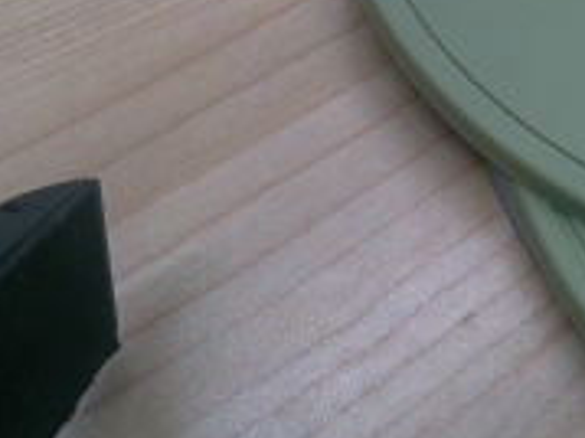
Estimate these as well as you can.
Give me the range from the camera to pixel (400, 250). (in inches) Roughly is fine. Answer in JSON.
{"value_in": 5}

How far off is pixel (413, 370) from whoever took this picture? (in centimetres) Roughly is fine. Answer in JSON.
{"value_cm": 11}

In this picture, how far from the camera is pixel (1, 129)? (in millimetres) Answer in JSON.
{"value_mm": 129}

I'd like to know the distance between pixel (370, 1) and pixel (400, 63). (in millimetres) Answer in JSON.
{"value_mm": 12}

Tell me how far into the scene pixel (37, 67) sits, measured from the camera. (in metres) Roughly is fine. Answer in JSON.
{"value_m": 0.13}

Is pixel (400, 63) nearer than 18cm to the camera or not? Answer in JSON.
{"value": true}

